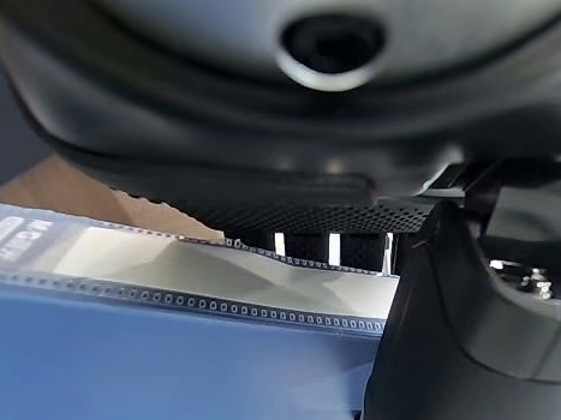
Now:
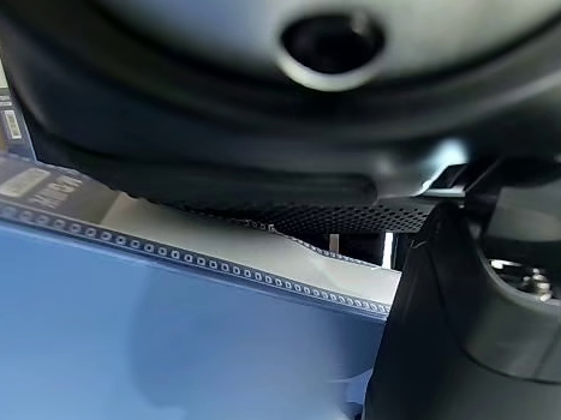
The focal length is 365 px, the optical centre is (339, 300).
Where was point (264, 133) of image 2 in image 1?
on the gripper
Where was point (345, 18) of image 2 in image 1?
on the gripper
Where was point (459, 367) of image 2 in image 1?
on the gripper
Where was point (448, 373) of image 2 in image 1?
on the gripper
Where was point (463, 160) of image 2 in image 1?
on the gripper
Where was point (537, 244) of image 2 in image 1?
on the gripper
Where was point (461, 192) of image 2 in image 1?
on the gripper
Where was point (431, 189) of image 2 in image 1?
on the gripper
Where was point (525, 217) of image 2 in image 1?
on the gripper
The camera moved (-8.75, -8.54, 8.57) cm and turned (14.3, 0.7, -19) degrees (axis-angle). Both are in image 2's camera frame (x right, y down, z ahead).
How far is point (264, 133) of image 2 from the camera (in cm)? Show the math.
Match in image 1: it moves with the camera, so can't triangulate
Depth ~ 5.1 cm
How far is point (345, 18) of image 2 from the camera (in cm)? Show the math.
Match in image 1: it moves with the camera, so can't triangulate
Depth ~ 4.1 cm
